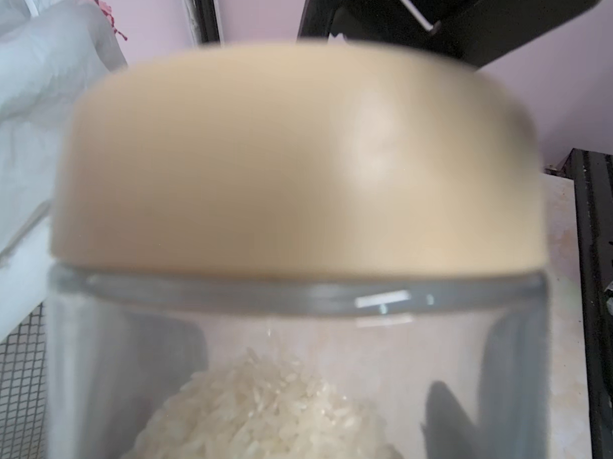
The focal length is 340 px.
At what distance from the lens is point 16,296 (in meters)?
0.101

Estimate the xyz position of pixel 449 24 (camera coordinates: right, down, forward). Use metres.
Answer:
(0.049, -0.066, 0.120)

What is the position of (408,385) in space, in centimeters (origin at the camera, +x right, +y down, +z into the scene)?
(1.8, 2.6, 6.2)

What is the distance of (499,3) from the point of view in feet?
0.360

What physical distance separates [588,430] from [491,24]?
0.325 m

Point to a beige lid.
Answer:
(295,162)

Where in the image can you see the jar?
(295, 360)

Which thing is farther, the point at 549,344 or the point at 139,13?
the point at 139,13

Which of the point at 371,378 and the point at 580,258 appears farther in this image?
the point at 580,258

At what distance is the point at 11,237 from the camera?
0.302ft

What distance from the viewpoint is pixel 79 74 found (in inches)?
4.20

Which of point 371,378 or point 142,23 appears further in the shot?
point 142,23

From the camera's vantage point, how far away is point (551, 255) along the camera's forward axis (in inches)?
16.77

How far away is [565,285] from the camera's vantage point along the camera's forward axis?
0.392 metres

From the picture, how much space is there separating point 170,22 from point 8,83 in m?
0.753

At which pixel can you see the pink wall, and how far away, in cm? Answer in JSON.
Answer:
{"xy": [607, 100], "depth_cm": 56.5}

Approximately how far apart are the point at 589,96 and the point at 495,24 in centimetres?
61.5

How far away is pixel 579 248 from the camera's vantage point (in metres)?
0.440

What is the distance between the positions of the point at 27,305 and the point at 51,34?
8.0 cm

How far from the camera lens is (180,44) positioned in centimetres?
73.3
